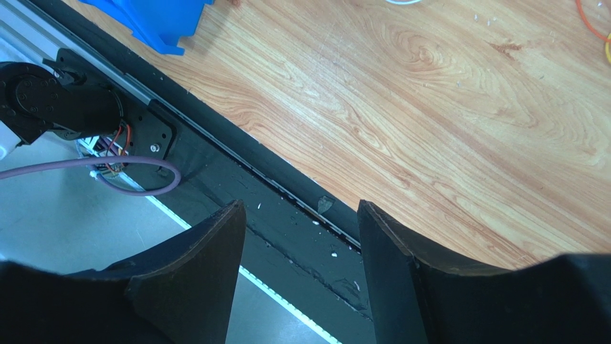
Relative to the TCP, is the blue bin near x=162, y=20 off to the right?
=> no
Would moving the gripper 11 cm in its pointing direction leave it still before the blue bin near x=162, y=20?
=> yes
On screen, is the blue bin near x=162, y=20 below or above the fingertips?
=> above
